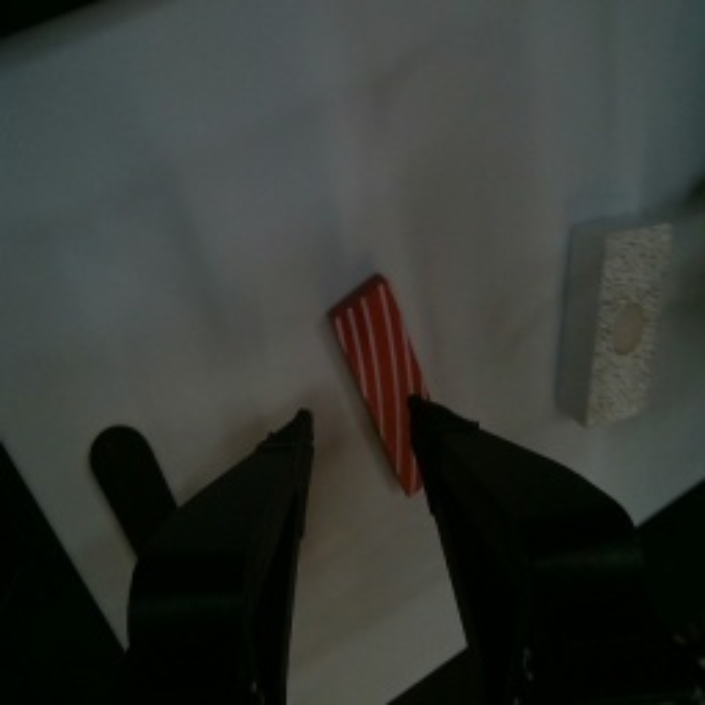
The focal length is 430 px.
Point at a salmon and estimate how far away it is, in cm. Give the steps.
Position in the image: (381, 367)
Endpoints: (363, 397), (419, 374)
Size in pixels = sqrt((419 - 363)^2 + (397 - 374)^2) = 61 px
Real size: about 2.6 cm
Depth = focal length * real size / size in pixels = 430 * 2.6 / 61 = 18.3 cm
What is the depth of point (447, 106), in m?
0.167
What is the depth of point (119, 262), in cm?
15.3
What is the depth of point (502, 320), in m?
0.199
